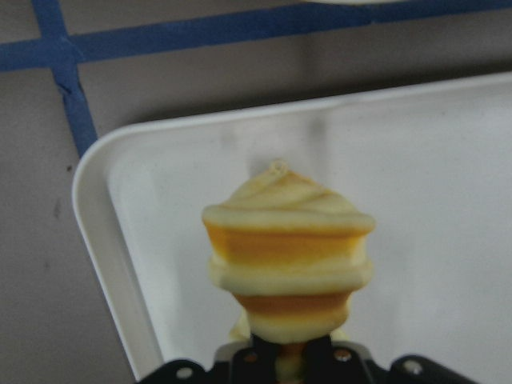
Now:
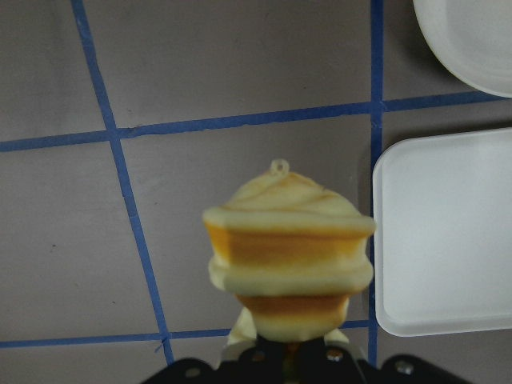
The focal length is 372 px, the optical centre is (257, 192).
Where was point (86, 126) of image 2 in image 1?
out of view
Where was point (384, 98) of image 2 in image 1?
[70, 30]
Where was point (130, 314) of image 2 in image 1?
out of view
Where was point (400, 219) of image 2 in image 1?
[177, 291]
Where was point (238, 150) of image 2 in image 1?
out of view
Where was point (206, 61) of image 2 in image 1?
out of view
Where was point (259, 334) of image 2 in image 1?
on the gripper
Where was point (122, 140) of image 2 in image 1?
out of view
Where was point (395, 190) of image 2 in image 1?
[150, 234]
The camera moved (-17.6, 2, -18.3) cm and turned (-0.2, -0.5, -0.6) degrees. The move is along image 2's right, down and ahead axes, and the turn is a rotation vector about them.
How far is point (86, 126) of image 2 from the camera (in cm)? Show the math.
In image 1: out of view, so can't triangulate
Estimated depth ≈ 34.0 cm
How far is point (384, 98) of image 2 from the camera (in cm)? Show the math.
In image 1: (70, 30)
Lens distortion: small
With the camera's turn undone = (70, 30) rotated by (0.2, 0.5, 0.6) degrees = (75, 27)
Parallax in x = 75 − 384 = -309 px
Pixels from centre = 75 − 257 = -182 px
Depth = (focal length × move right − pixels from centre × move ahead) / parallax = (372 × (-17.6) − (-182) × (-18.3)) / (-309) = (-6547.2 − 3330.6) / (-309) = -9877.8 / (-309) = 32.0 cm
